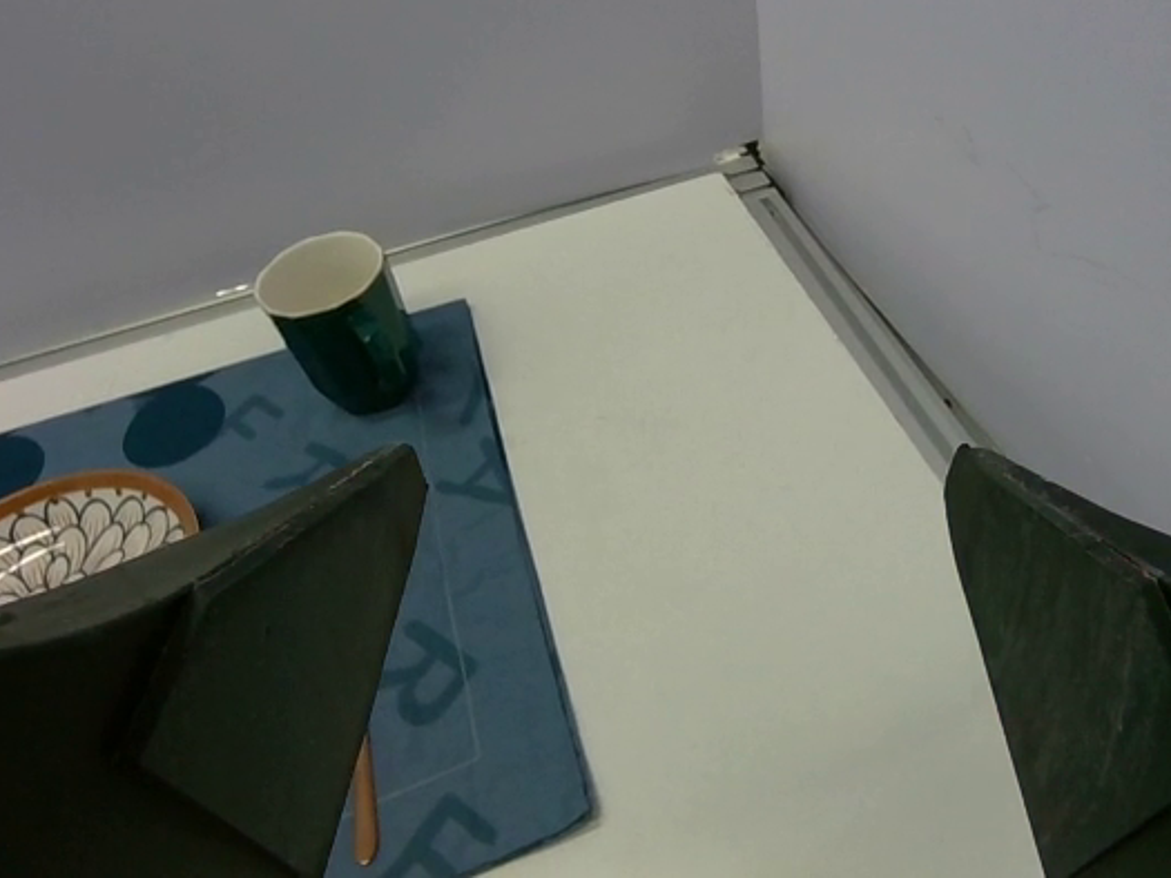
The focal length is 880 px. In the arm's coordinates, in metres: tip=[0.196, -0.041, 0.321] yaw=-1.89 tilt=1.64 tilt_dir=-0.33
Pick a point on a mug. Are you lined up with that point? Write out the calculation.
Mug: at (340, 322)
Going straight down, the gripper lands: below the image
Error right in the image ≈ -0.238 m
Error up in the image ≈ 0.302 m
Image right, in the arm's axes = (cos(yaw), sin(yaw)) = (cos(-1.89), sin(-1.89)) = (-0.314, -0.949)
Image up, in the arm's axes = (-sin(yaw), cos(yaw)) = (0.949, -0.314)
Move = error right × image right + error up × image up = -0.238 × (-0.314, -0.949) + 0.302 × (0.949, -0.314) = (0.361, 0.131) m
Goal = tip + move = (0.196, -0.041) + (0.361, 0.131) = (0.557, 0.090) m
Length of the move = √(0.361² + 0.131²) = 0.384 m
Lined up (within 0.02 m)? 0.384 ≥ 0.02, so no
